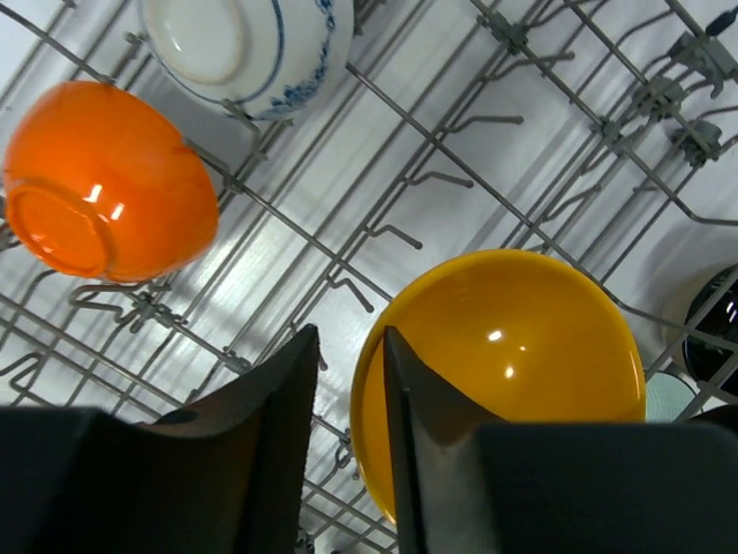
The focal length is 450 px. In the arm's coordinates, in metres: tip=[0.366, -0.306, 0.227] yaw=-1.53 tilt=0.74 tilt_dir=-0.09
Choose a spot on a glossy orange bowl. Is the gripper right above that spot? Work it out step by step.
Glossy orange bowl: at (113, 202)
Going straight down, the gripper lands at: (331, 263)
Gap right in the picture ≈ -0.109 m
Gap up in the picture ≈ 0.044 m
Picture right, in the arm's axes = (cos(yaw), sin(yaw)) = (cos(-1.53), sin(-1.53)) = (0.041, -0.999)
Picture up, in the arm's axes = (-sin(yaw), cos(yaw)) = (0.999, 0.041)
Move = gap right · picture right + gap up · picture up = -0.109 · (0.041, -0.999) + 0.044 · (0.999, 0.041) = (0.039, 0.111) m
Goal = tip + move = (0.366, -0.306) + (0.039, 0.111) = (0.405, -0.195) m
Distance to move = √(0.039² + 0.111²) = 0.118 m
Lined up (within 0.02 m)? 0.118 ≥ 0.02, so no
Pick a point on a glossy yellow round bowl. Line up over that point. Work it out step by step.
Glossy yellow round bowl: at (509, 323)
Going straight down, the gripper lands at: (331, 263)
Gap right in the picture ≈ 0.066 m
Gap up in the picture ≈ -0.005 m
Picture right, in the arm's axes = (cos(yaw), sin(yaw)) = (cos(-1.53), sin(-1.53)) = (0.041, -0.999)
Picture up, in the arm's axes = (-sin(yaw), cos(yaw)) = (0.999, 0.041)
Move = gap right · picture right + gap up · picture up = 0.066 · (0.041, -0.999) + (-0.005) · (0.999, 0.041) = (-0.002, -0.066) m
Goal = tip + move = (0.366, -0.306) + (-0.002, -0.066) = (0.364, -0.372) m
Distance to move = √((-0.002)² + (-0.066)²) = 0.066 m
Already lined up (within 0.02 m)? 0.066 ≥ 0.02, so no
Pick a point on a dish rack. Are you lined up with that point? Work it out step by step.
Dish rack: at (555, 127)
Going straight down, the gripper lands at: (331, 263)
Gap right in the picture ≈ 0.177 m
Gap up in the picture ≈ 0.107 m
Picture right, in the arm's axes = (cos(yaw), sin(yaw)) = (cos(-1.53), sin(-1.53)) = (0.041, -0.999)
Picture up, in the arm's axes = (-sin(yaw), cos(yaw)) = (0.999, 0.041)
Move = gap right · picture right + gap up · picture up = 0.177 · (0.041, -0.999) + 0.107 · (0.999, 0.041) = (0.114, -0.172) m
Goal = tip + move = (0.366, -0.306) + (0.114, -0.172) = (0.480, -0.478) m
Distance to move = √(0.114² + (-0.172)²) = 0.206 m
Lined up (within 0.02 m)? 0.206 ≥ 0.02, so no
